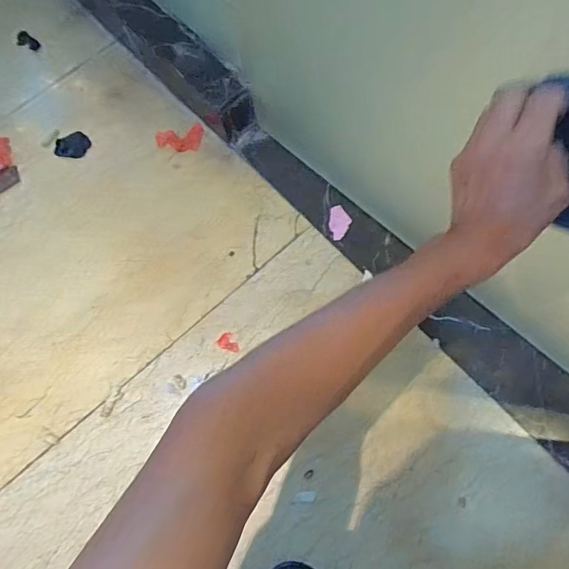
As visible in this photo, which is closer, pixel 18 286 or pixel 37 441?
pixel 37 441

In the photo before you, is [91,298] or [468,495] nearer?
[468,495]

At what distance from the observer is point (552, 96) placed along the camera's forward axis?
0.936 ft

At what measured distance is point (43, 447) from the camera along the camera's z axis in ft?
1.851

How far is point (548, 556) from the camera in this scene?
52.8 centimetres

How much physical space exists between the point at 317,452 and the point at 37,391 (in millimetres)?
396

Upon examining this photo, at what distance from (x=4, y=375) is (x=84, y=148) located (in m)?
0.394

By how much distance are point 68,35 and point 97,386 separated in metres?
0.656

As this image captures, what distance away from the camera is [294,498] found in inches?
21.65

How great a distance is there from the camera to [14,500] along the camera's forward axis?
1.765 feet

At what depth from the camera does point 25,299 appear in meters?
0.636

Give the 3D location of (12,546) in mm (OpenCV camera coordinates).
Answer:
(-334, 322, 529)

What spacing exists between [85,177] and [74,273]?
0.562ft

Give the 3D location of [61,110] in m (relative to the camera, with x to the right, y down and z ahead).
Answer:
(-0.398, -0.310, 0.767)

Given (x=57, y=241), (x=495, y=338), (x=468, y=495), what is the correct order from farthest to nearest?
(x=57, y=241) → (x=495, y=338) → (x=468, y=495)

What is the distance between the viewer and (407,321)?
297 mm

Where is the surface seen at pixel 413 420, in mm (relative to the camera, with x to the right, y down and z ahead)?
(176, 185, 586)

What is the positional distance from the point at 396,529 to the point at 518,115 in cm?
49.6

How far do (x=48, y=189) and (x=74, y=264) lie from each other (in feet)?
0.443

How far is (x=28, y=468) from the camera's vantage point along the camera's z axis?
55.3 centimetres

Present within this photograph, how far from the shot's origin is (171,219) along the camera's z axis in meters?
0.731

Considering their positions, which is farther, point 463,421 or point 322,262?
point 322,262

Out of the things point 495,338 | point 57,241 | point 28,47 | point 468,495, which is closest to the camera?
point 468,495
